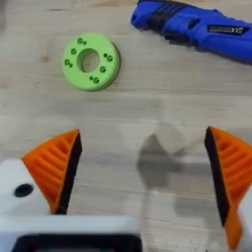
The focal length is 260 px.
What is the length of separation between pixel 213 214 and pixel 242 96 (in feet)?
0.544

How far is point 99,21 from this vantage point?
40.9 cm

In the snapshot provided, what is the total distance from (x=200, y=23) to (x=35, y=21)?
0.920 ft

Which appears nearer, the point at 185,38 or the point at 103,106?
the point at 185,38

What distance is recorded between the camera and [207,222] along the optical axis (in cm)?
34.7

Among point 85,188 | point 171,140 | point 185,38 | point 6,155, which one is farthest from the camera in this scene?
point 6,155

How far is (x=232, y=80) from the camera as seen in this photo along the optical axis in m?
0.350

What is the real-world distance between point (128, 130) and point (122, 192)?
0.092m

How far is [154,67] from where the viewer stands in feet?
1.249

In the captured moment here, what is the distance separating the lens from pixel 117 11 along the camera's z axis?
15.85 inches

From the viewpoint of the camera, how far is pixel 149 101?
37.9 cm

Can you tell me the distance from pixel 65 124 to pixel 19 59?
14.5 centimetres

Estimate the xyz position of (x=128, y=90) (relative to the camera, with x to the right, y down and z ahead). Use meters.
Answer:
(0.004, -0.054, 0.389)

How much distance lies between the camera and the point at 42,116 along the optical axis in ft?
1.395

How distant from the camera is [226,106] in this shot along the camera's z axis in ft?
1.148

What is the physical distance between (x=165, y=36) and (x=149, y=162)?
0.595 ft

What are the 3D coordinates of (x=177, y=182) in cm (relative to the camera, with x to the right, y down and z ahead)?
(7.3, 8.1, 36.1)

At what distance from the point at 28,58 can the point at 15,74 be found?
0.036m

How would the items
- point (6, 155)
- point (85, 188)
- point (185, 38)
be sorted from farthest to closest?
1. point (6, 155)
2. point (85, 188)
3. point (185, 38)

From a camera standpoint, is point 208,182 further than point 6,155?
No

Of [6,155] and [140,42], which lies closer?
[140,42]

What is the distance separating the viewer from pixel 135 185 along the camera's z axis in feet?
1.237

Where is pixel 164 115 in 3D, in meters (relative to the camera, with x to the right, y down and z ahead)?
(0.056, -0.016, 0.372)
